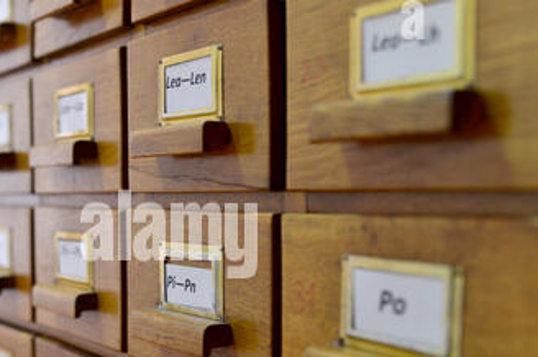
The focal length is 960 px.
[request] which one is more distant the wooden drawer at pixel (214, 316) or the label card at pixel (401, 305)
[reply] wooden drawer
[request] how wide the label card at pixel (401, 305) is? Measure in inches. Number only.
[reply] 2.4
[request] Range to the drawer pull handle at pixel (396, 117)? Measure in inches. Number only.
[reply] 18.0
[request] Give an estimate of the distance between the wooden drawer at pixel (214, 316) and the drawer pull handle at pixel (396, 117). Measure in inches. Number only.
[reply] 7.5
